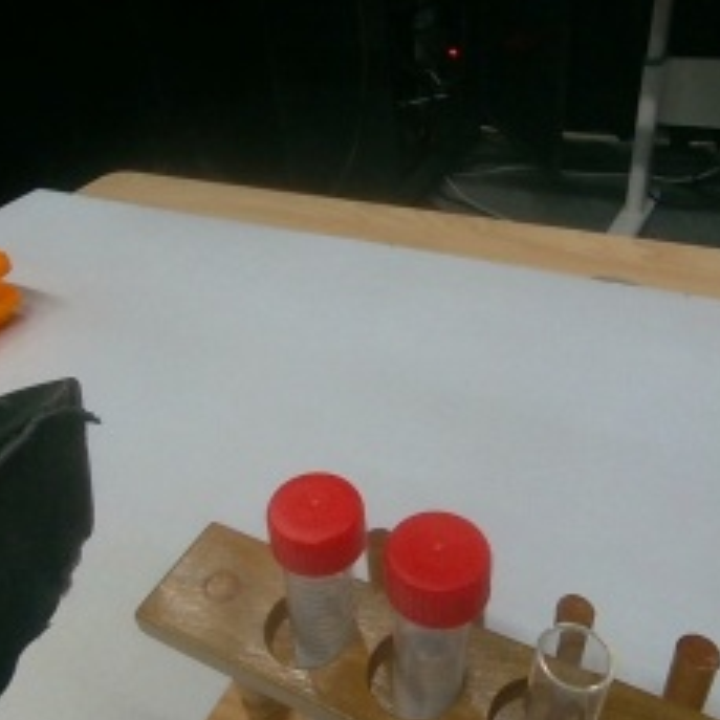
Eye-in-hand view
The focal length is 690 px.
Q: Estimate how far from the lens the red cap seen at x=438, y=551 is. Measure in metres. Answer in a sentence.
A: The distance from the camera to the red cap seen at x=438, y=551 is 0.13 m.
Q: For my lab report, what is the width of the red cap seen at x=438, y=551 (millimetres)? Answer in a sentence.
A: The red cap seen at x=438, y=551 is roughly 19 mm across.
